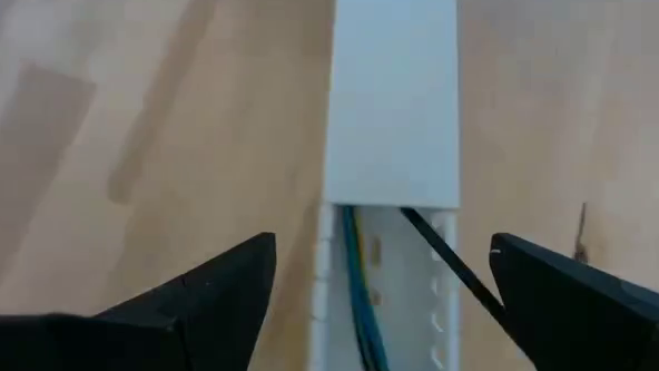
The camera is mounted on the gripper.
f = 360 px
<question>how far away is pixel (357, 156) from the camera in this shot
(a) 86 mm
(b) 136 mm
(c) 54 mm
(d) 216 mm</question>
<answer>b</answer>
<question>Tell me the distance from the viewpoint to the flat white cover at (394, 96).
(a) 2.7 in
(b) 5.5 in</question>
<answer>b</answer>
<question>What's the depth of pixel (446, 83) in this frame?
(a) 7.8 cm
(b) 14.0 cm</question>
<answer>b</answer>
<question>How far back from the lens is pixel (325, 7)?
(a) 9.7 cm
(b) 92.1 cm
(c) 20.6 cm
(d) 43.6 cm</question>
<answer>c</answer>
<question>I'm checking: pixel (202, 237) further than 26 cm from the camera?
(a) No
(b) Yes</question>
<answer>a</answer>
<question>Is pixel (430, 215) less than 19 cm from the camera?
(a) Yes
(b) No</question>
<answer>a</answer>
